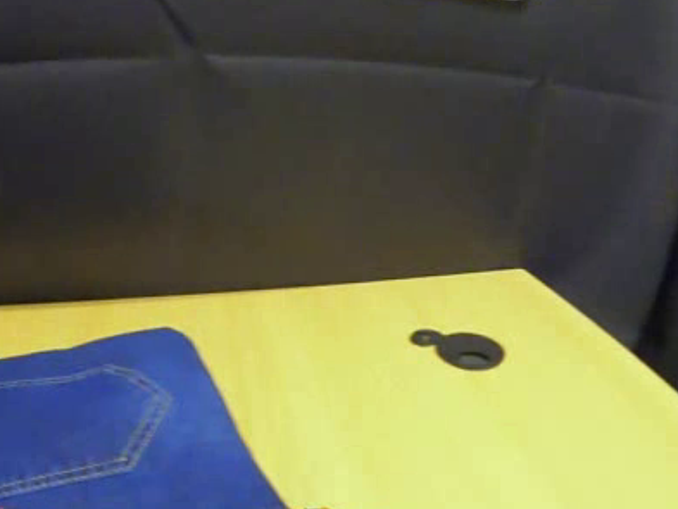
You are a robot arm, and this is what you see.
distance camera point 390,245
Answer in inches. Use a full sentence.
From where the picture was taken, point 390,245 is about 19.8 in away.
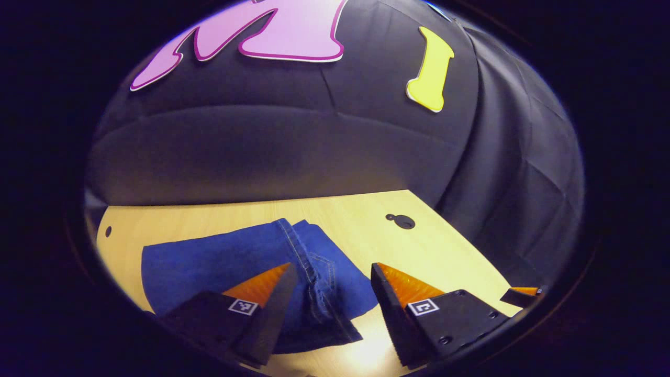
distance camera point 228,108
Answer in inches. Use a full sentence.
From where the picture was taken, point 228,108 is about 7.2 in away.
